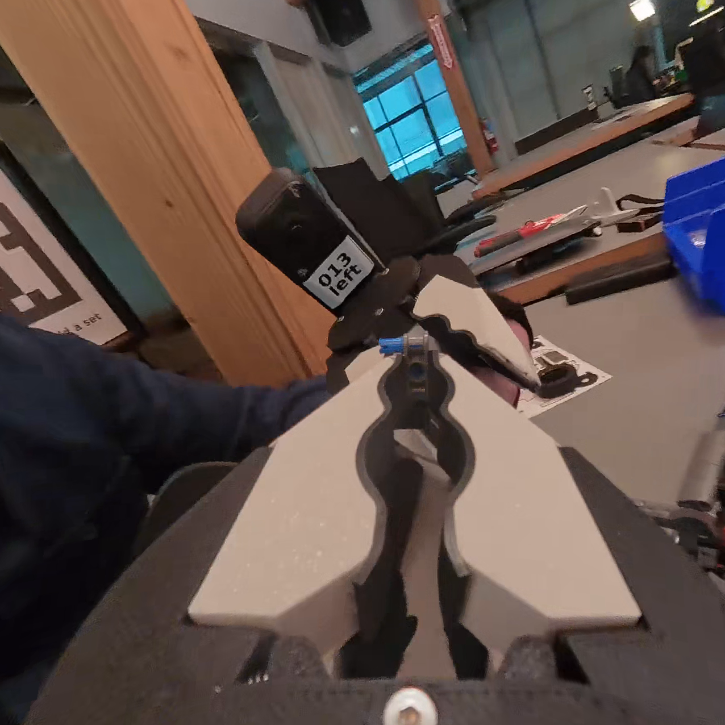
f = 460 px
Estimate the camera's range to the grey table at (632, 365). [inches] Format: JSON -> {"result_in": 15.8}
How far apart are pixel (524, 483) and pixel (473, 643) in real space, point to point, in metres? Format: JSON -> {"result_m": 0.204}
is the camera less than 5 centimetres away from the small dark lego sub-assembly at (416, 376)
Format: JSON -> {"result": false}
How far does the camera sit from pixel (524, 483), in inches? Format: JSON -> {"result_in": 3.2}
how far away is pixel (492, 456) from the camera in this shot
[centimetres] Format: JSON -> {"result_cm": 8.9}
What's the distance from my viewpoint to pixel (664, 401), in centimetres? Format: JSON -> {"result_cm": 33.3}
